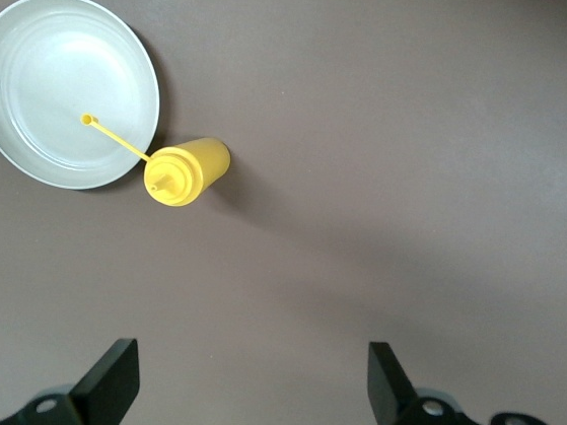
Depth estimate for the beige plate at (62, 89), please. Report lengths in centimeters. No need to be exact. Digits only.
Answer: 43
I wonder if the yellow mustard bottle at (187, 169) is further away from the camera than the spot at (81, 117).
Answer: No
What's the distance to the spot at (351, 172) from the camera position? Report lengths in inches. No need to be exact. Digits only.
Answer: 17
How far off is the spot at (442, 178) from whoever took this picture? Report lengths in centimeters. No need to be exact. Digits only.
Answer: 44
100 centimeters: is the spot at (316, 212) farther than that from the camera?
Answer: No
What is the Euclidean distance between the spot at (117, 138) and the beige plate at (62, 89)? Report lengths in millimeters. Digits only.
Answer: 125
